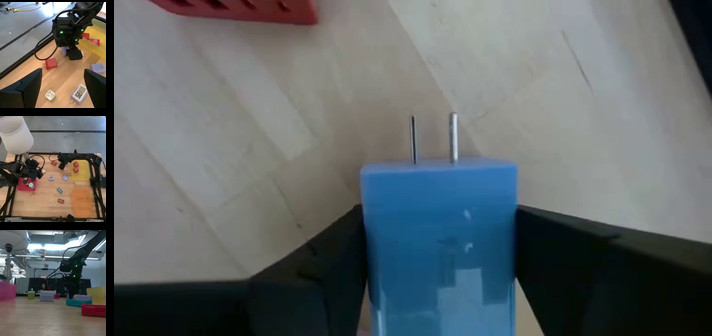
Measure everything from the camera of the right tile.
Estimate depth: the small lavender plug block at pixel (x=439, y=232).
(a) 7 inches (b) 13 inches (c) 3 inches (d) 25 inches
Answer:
(c)
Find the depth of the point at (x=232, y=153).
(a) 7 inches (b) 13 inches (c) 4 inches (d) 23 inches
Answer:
(c)
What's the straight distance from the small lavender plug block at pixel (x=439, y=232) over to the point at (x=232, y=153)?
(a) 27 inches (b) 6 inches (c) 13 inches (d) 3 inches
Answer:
(d)
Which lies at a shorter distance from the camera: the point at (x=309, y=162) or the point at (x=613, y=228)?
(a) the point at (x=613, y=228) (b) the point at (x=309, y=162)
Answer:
(a)
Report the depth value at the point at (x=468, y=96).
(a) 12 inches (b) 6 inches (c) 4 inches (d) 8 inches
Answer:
(c)
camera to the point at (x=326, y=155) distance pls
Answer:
4 inches
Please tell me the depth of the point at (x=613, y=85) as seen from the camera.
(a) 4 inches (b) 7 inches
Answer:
(a)
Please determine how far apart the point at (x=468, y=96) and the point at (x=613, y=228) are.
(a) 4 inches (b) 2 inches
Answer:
(b)
